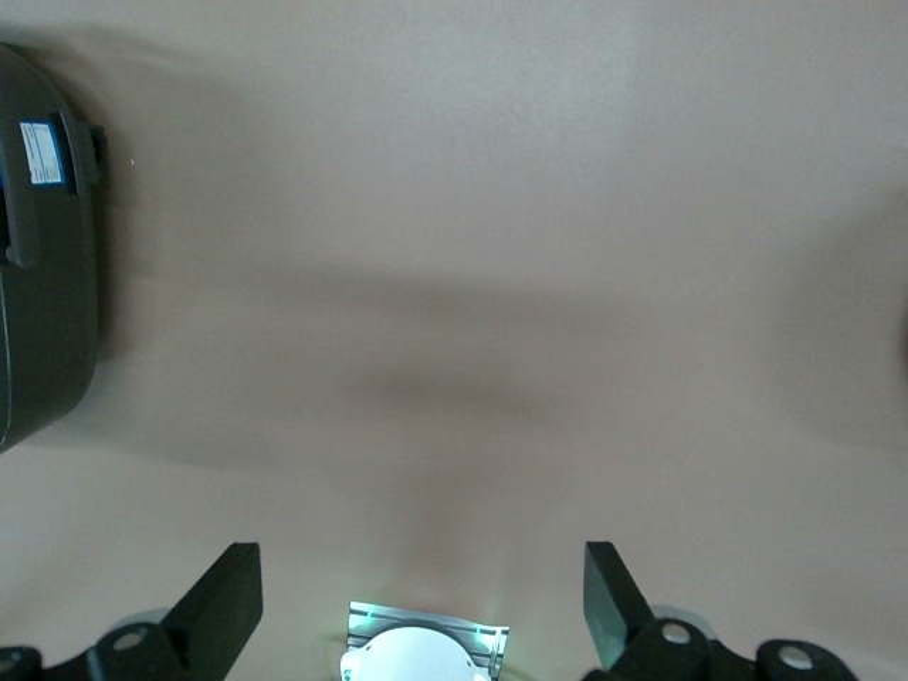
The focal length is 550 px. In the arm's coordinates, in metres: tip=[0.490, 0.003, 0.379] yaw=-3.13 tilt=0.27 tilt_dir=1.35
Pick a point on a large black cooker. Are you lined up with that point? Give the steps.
Large black cooker: at (43, 256)
Spot straight below the gripper: (472, 273)
Error right in the image: about -0.322 m
Error up in the image: about 0.042 m
Image right, in the arm's axes = (cos(yaw), sin(yaw)) = (cos(-3.13), sin(-3.13)) = (-1.000, -0.012)
Image up, in the arm's axes = (-sin(yaw), cos(yaw)) = (0.012, -1.000)
Move = error right * image right + error up * image up = -0.322 * (-1.000, -0.012) + 0.042 * (0.012, -1.000) = (0.323, -0.038) m
Target = tip + move = (0.490, 0.003) + (0.323, -0.038) = (0.813, -0.035) m
Distance to move = sqrt(0.323^2 + (-0.038)^2) = 0.325 m
Lined up (within 0.02 m)? 0.325 >= 0.02, so no
